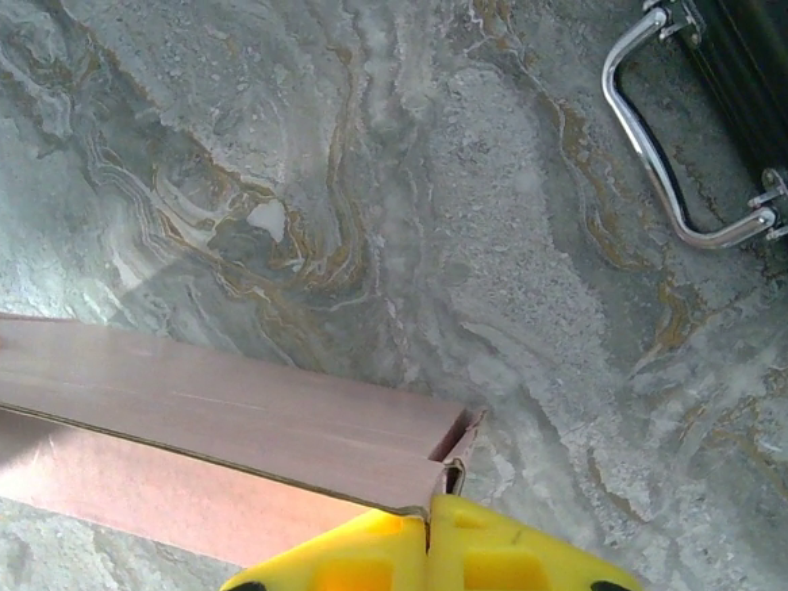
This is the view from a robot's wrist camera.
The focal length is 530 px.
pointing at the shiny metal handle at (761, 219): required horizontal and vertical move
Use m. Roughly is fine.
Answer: 0.13 right and 0.02 up
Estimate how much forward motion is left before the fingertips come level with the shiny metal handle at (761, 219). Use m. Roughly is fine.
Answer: 0.14
